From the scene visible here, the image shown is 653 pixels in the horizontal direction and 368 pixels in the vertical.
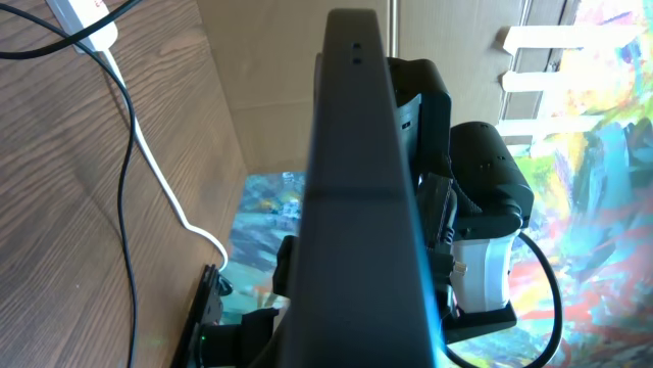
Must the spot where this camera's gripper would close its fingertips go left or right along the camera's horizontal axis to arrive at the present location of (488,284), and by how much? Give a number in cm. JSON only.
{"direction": "right", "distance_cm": 17.2}

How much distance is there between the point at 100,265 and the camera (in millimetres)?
369

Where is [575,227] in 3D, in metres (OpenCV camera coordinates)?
(0.920, 0.159, 1.215)

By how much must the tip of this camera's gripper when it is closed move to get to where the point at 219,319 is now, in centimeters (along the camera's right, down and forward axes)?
(-20.2, 22.1, 52.8)

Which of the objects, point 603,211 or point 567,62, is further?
point 603,211

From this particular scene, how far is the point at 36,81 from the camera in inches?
12.28

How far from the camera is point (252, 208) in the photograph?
1097 mm

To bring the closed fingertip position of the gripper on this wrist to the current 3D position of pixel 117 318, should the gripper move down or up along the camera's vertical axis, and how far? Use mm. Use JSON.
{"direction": "down", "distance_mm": 124}

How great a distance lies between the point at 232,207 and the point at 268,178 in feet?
0.740

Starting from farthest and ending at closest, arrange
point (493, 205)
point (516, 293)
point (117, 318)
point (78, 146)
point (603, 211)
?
point (516, 293) → point (603, 211) → point (117, 318) → point (78, 146) → point (493, 205)

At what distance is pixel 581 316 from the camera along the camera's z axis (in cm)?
158.0

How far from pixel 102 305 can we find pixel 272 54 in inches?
25.05

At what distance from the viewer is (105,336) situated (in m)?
0.367

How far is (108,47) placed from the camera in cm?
42.0

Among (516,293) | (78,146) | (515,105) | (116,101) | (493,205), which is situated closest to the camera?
(493,205)

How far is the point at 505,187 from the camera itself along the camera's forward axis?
0.234 metres

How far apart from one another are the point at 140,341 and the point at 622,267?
174.2 cm

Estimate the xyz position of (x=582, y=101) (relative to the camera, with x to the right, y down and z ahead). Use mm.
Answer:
(701, -228, 902)

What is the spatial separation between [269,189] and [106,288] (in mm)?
694

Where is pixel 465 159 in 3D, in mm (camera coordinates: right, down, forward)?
(107, -19, 256)

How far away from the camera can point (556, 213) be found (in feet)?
3.831

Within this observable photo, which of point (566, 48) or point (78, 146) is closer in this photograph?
point (78, 146)

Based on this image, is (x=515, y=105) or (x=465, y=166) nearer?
(x=465, y=166)

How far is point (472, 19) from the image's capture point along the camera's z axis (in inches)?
29.97

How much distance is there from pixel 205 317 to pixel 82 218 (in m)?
0.295

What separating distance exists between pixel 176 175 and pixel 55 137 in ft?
0.778

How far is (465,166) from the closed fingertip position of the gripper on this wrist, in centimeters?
19.6
